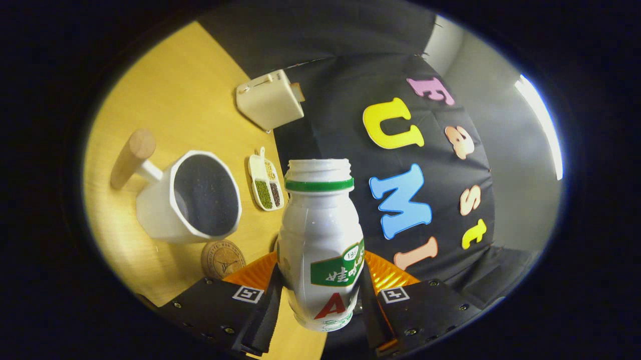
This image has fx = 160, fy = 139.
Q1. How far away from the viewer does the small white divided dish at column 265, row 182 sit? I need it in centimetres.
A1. The depth is 43.1 centimeters.

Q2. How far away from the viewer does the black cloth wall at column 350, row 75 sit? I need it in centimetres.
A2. The depth is 88.3 centimeters.

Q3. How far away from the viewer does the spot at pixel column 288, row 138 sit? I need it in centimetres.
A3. The depth is 86.0 centimeters.

